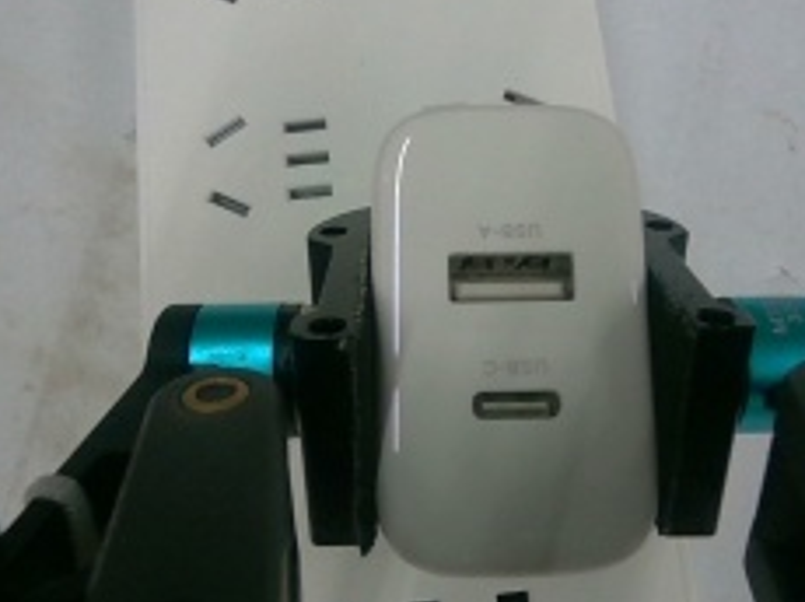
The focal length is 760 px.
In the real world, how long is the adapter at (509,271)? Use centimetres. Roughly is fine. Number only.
6
